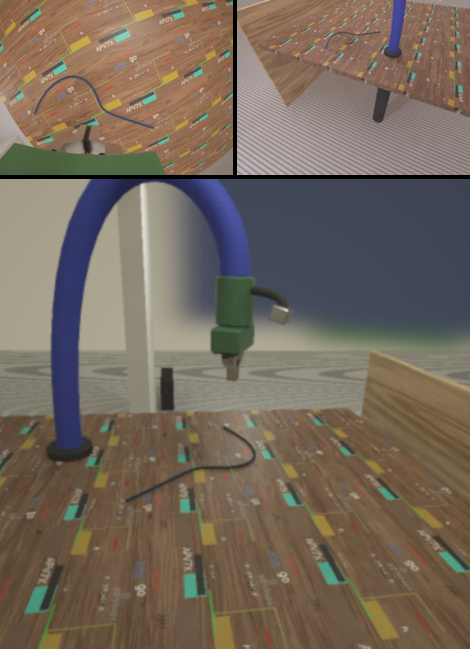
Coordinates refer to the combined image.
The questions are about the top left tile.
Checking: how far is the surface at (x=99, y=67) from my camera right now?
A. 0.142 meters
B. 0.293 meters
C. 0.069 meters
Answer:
B. 0.293 meters
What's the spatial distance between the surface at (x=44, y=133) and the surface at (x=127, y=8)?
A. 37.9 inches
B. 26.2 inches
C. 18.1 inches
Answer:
C. 18.1 inches
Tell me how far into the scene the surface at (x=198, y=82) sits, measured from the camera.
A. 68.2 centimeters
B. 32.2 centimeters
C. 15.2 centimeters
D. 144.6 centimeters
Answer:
B. 32.2 centimeters
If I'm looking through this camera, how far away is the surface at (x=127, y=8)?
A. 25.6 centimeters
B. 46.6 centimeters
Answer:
A. 25.6 centimeters
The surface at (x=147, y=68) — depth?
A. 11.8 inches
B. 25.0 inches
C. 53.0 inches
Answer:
A. 11.8 inches
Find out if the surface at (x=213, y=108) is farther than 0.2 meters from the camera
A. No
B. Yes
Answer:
B. Yes
